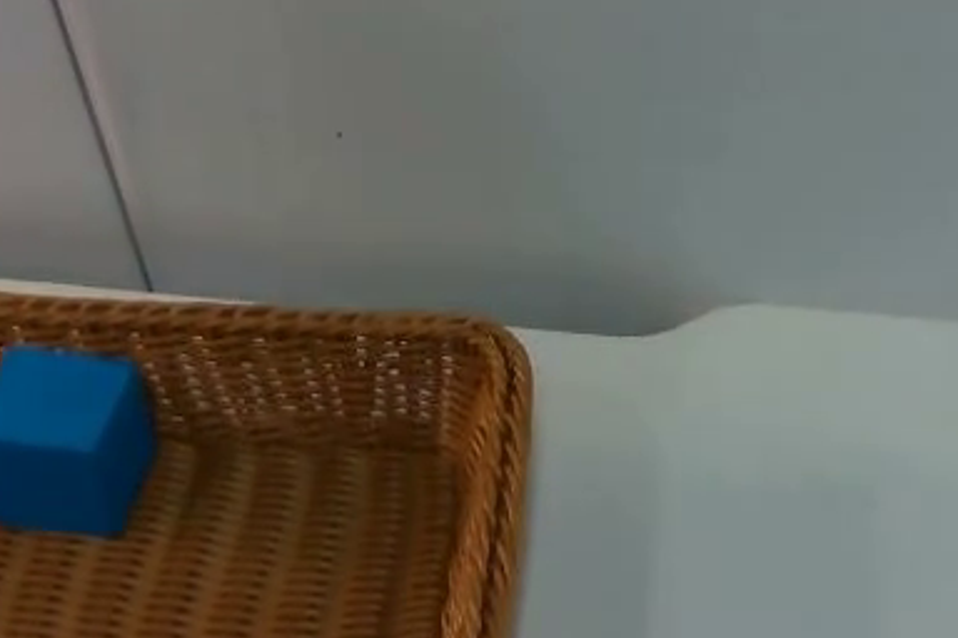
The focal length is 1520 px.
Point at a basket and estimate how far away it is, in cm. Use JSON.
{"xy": [300, 591], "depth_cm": 59.2}
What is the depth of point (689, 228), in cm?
69.4
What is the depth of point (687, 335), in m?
0.710
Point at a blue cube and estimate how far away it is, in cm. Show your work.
Location: (58, 437)
Endpoints: (50, 528), (67, 352)
Apparent span = √((67 − 50)² + (528 − 352)²) = 177 px
True span ≈ 7.0 cm
Depth = focal length × true span / apparent span = 1520 × 7.0 / 177 = 60.1 cm
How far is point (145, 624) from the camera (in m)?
0.581
